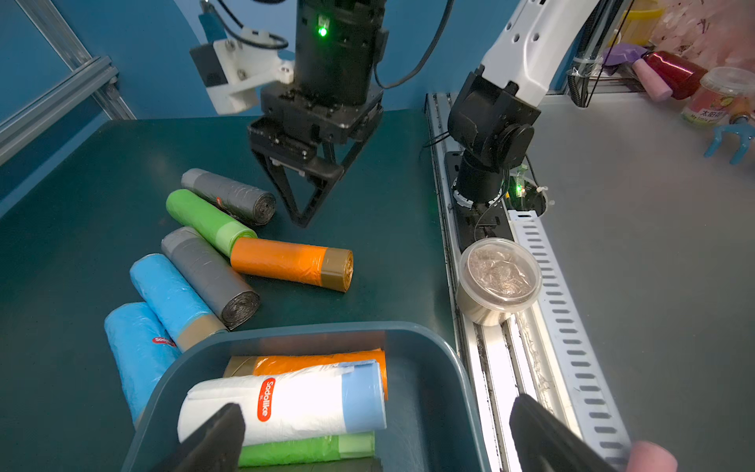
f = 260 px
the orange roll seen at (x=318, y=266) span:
149 mm
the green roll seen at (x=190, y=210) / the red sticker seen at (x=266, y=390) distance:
287 mm
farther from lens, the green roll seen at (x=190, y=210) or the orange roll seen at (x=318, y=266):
the green roll
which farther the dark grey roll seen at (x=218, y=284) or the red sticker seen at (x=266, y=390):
the dark grey roll
